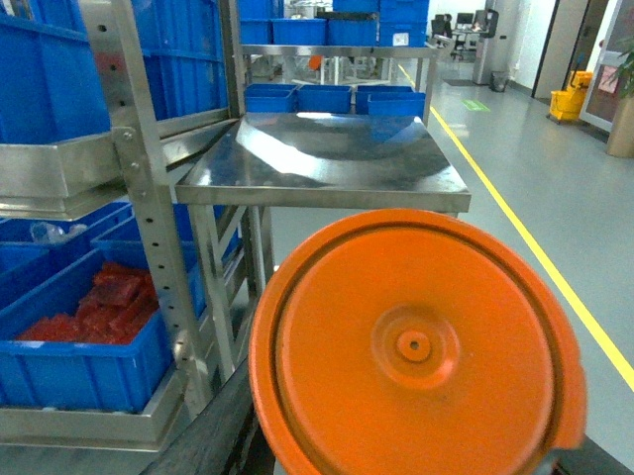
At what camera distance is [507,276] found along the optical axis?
0.217 ft

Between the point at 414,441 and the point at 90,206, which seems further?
the point at 90,206

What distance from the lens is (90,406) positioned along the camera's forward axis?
808mm

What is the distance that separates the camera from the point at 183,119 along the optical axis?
900 millimetres

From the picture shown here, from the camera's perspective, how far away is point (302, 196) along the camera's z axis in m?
0.742

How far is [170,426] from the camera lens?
87.6 centimetres

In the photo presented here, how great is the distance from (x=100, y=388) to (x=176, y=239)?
339mm

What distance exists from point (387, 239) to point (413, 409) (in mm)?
28

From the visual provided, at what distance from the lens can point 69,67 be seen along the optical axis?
633 millimetres

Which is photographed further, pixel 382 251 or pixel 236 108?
pixel 236 108

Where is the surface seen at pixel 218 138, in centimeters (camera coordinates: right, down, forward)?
(-28.0, -28.9, 105.2)

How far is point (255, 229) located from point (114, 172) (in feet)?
2.605

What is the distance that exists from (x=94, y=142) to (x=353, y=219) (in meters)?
0.622

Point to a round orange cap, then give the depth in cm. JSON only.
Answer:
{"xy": [412, 347], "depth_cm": 6.6}

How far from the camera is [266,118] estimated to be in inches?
47.41

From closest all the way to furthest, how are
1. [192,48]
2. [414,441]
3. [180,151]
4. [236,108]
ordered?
[414,441] → [180,151] → [192,48] → [236,108]

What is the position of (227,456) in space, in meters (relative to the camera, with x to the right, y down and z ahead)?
(-0.015, 0.032, 0.060)

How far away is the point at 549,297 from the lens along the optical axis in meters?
0.066
